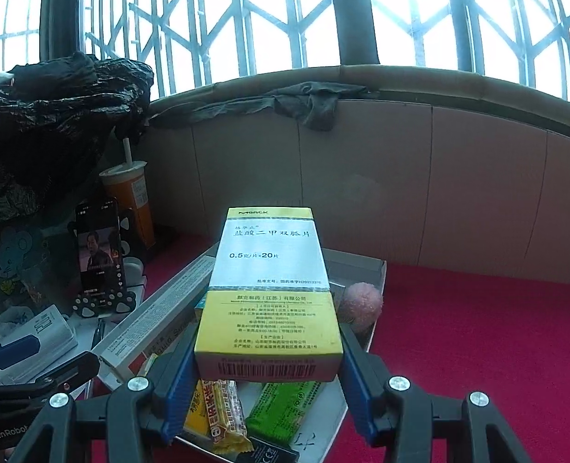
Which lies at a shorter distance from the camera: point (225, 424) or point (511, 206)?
point (225, 424)
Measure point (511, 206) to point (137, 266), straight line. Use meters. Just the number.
0.58
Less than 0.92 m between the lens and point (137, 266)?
Yes.
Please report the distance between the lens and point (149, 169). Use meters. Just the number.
0.55
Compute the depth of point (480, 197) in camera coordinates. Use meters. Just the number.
0.35
